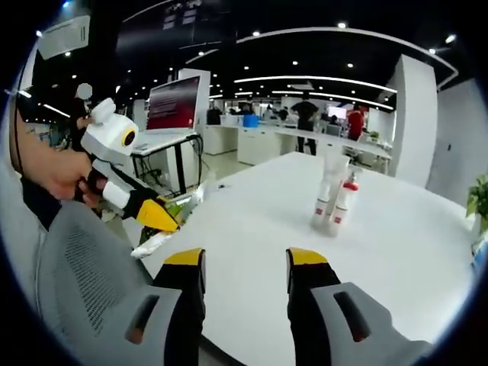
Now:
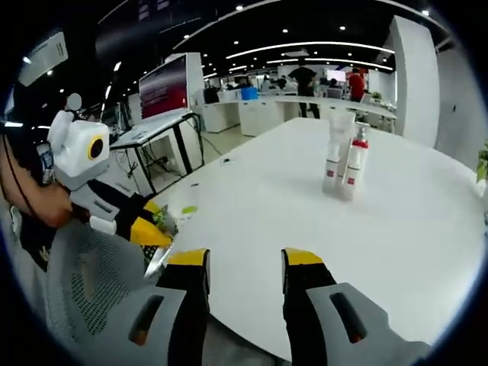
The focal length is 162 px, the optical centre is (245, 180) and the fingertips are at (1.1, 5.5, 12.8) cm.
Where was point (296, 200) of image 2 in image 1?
[285, 233]
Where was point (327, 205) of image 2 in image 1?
[314, 239]
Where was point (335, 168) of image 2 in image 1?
[324, 207]
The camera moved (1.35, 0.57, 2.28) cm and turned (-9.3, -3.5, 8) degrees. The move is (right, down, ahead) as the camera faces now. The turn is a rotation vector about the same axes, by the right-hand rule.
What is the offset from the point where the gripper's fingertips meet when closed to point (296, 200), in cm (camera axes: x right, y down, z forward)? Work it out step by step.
Match in image 1: (285, 233)
Lens distortion: small
With the camera's turn undone = (285, 233) rotated by (9.3, 3.5, -8) degrees = (299, 199)
Parallax in x = 299 - 296 = 3 px, too small to triangulate
Depth ≈ 34.2 cm
Right of the camera ≈ 11.4 cm
Down from the camera ≈ 4.5 cm
From the fingertips = (right, down, depth) - fingertips = (11.4, 4.5, 34.2) - (1.1, 5.5, 12.8) = (10.3, -1.0, 21.4) cm
Would the fingertips close on that exact spot? no
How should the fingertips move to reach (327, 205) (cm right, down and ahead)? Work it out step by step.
Match in image 1: (314, 239)
Lens distortion: too large to triangulate
Depth ≈ 31.4 cm
Right of the camera ≈ 17.7 cm
Down from the camera ≈ 5.4 cm
From the fingertips = (right, down, depth) - fingertips = (17.7, 5.4, 31.4) - (1.1, 5.5, 12.8) = (16.6, -0.1, 18.6) cm
Would the fingertips close on that exact spot? no
